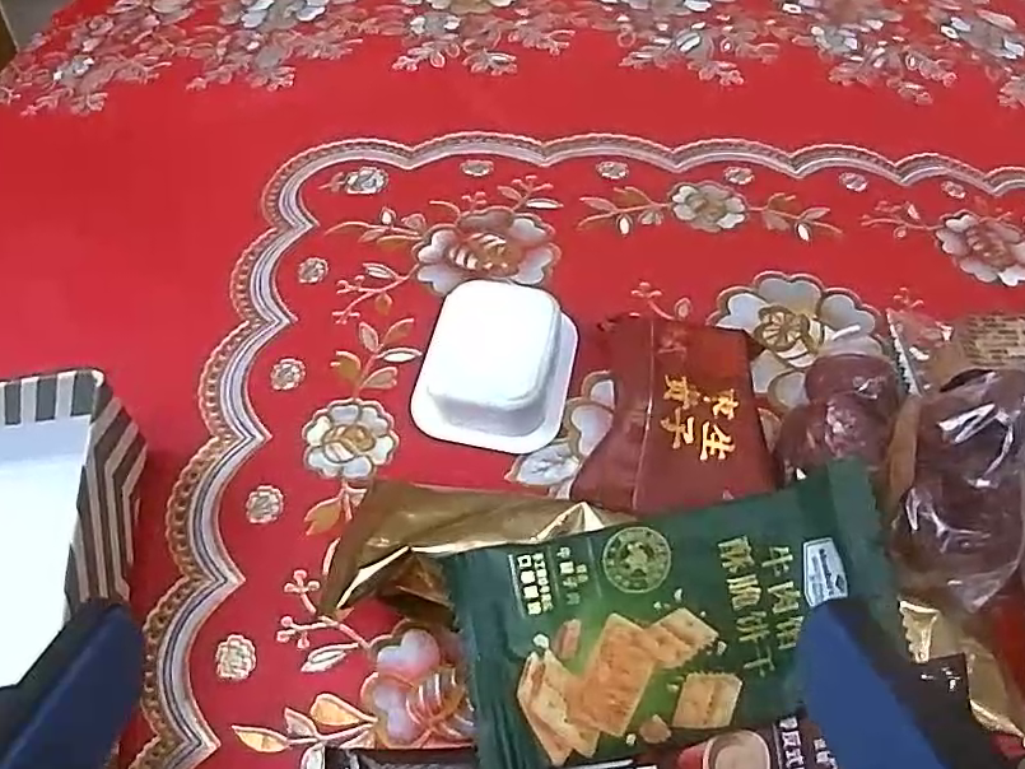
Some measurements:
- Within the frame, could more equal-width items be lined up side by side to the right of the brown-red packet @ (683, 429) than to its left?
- No
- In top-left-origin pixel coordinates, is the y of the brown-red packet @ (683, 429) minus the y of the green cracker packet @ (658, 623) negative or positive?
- Negative
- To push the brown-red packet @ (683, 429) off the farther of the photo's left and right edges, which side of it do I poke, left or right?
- Right
